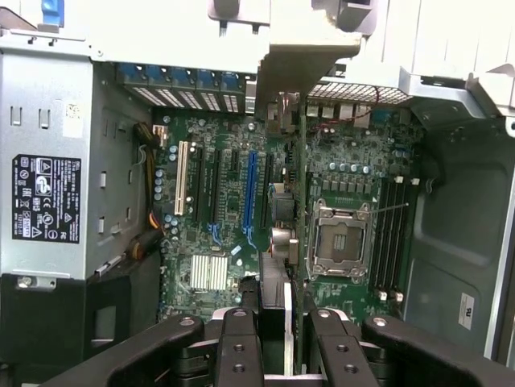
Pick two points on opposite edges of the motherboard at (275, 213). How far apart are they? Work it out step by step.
Actual size ≈ 31.4 cm
Edges: (157, 211), (412, 217)
Size in the image = sqrt((412 - 157)^2 + (217 - 211)^2) = 255 px
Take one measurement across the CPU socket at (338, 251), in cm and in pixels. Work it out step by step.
Actual size ≈ 8.3 cm
Edges: (336, 275), (342, 209)
Size in the image = sqrt((342 - 336)^2 + (275 - 209)^2) = 66 px
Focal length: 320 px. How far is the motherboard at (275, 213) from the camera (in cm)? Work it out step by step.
Depth = focal length * actual size / size in the image = 320 * 31.4 / 255 = 39.4 cm
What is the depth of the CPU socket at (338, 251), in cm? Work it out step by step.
Depth = focal length * actual size / size in the image = 320 * 8.3 / 66 = 40.2 cm
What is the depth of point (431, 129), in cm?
32.8
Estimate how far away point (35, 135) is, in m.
0.230
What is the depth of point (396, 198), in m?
0.390
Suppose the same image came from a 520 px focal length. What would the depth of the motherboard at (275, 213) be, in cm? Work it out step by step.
Depth = focal length * actual size / size in the image = 520 * 31.4 / 255 = 64.0 cm
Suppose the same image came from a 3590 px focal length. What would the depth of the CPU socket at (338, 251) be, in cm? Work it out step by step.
Depth = focal length * actual size / size in the image = 3590 * 8.3 / 66 = 451.5 cm
